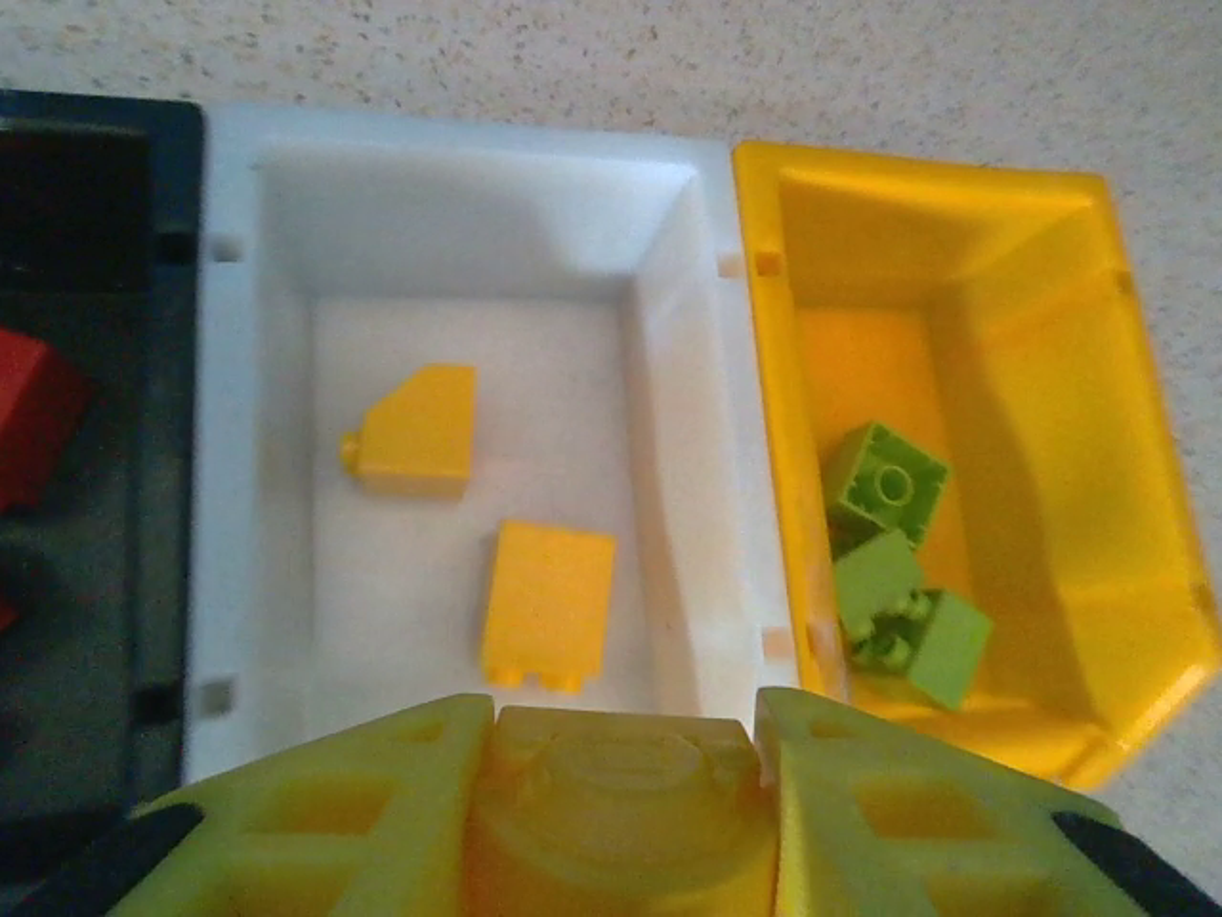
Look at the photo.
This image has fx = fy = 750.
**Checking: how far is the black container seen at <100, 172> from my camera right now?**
16.2 cm

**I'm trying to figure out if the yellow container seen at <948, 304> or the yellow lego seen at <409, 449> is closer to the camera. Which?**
the yellow lego

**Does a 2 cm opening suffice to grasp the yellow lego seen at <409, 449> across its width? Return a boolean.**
false

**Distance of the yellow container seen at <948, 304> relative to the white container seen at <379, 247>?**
19.7 cm

